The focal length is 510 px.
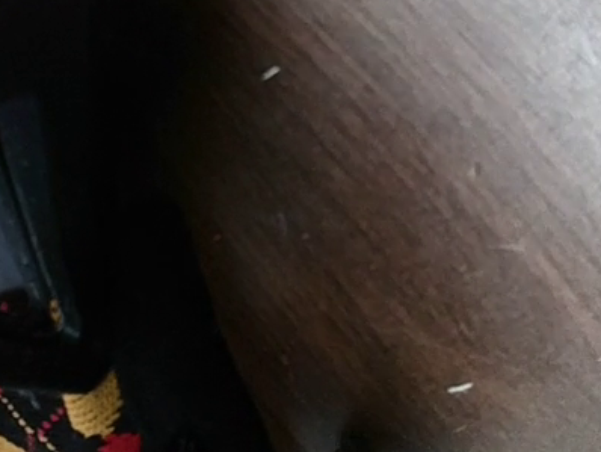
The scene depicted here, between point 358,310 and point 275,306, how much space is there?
0.050 feet

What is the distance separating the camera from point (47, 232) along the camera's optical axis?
7.4 cm

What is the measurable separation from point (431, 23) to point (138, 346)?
7.8 centimetres

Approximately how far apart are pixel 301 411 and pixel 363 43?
70 millimetres

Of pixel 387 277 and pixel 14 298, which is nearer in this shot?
pixel 387 277

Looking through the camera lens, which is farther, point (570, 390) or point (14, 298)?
point (14, 298)

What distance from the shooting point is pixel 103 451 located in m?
0.10

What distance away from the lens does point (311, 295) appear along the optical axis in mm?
90

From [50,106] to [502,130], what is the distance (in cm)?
6.6

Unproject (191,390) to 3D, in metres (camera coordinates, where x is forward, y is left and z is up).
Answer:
(0.095, 0.021, -0.033)

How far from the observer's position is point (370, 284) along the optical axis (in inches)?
3.41

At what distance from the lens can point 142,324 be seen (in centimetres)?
9.3

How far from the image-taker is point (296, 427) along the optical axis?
99 millimetres

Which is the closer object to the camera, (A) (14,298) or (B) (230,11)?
(B) (230,11)

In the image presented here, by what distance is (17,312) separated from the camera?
11.1 centimetres

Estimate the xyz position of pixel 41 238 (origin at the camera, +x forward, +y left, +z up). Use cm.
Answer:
(7.6, 4.3, -0.2)

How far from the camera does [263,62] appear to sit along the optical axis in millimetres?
80

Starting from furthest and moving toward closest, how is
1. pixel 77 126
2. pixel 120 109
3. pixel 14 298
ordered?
pixel 14 298
pixel 120 109
pixel 77 126

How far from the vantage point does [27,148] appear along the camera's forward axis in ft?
0.22

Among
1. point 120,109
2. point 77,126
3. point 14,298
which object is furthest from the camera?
point 14,298

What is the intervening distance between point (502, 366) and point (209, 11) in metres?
0.08

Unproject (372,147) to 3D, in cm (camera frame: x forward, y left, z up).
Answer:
(8.0, -1.1, 1.2)
